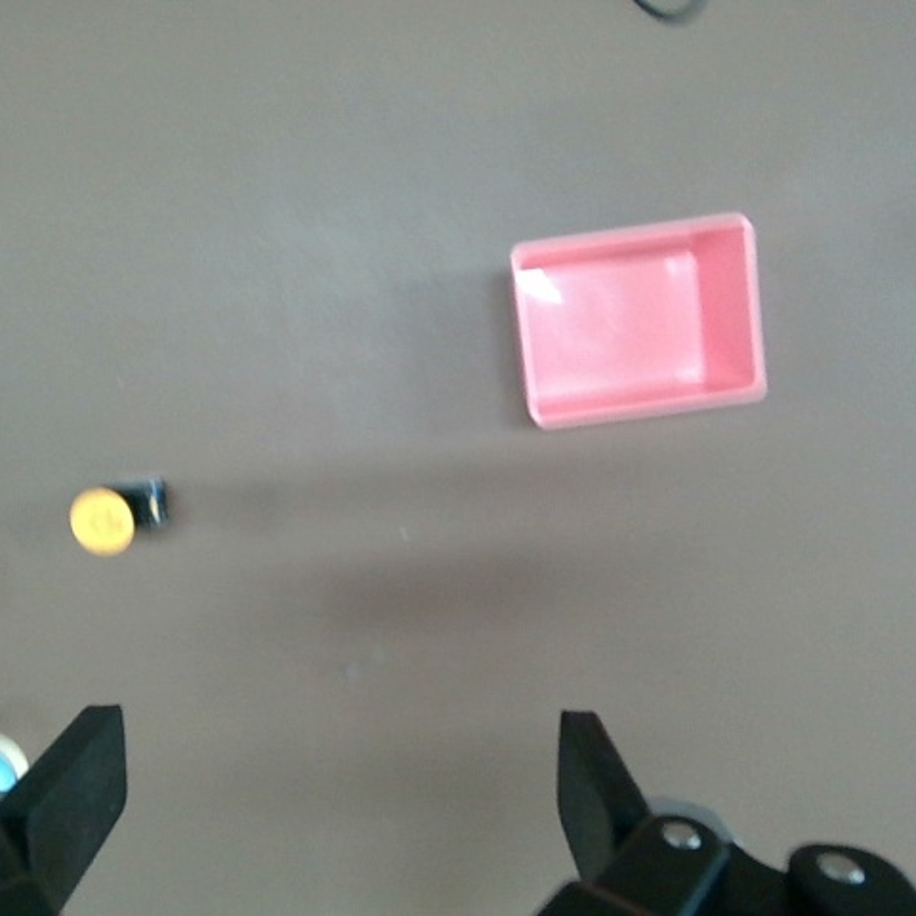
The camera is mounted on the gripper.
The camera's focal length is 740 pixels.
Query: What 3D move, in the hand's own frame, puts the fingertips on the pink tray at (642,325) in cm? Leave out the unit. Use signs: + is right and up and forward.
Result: (+18.5, +11.3, +36.4)
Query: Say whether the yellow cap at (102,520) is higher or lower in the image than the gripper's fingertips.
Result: higher
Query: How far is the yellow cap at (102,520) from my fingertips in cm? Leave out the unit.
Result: 34.2
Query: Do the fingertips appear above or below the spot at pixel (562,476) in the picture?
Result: below
